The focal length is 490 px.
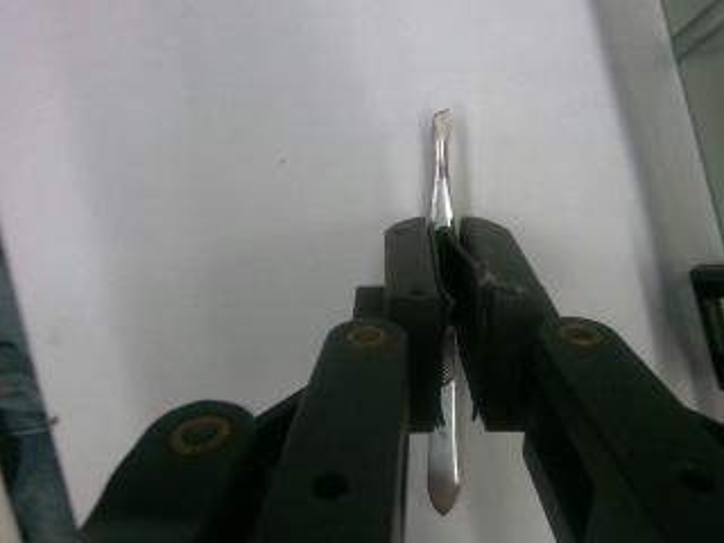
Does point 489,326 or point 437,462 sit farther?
point 437,462

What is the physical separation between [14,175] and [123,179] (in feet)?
0.086

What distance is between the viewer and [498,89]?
0.347ft

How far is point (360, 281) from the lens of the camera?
112 millimetres

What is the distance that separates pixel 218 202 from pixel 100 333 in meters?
0.042

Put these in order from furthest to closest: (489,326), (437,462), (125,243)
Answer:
(125,243)
(437,462)
(489,326)

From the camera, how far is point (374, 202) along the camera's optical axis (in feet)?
0.363

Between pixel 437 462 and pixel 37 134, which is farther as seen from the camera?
pixel 37 134

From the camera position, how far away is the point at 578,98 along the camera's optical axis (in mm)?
103

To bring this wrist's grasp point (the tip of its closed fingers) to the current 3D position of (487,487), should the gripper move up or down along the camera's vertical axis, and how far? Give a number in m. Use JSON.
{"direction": "down", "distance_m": 0.043}

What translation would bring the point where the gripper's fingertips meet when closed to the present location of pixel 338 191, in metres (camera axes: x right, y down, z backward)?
(-0.024, -0.025, -0.001)

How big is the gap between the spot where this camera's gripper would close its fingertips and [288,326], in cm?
3.6

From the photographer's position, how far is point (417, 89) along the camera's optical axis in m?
0.108

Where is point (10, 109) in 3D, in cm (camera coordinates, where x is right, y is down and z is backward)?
(-8.1, -3.8, -12.2)

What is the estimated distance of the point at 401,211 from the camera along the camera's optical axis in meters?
0.110

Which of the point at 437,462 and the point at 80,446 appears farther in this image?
the point at 80,446

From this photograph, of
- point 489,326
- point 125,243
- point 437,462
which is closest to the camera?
point 489,326

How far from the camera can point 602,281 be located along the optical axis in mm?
104

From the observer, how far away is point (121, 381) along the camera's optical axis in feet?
0.395

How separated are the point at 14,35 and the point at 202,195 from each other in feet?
0.190

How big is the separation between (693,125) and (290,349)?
102 millimetres

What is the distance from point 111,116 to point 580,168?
0.351 ft

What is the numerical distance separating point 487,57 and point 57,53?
9.9 cm

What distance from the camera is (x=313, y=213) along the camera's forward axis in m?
0.113

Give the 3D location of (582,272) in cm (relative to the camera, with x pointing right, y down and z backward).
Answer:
(4.9, 0.0, -10.5)

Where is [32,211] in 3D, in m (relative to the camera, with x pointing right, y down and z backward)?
(-0.077, -0.014, -0.122)

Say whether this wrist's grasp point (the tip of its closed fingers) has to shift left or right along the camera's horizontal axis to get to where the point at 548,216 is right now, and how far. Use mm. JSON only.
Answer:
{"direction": "right", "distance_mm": 22}
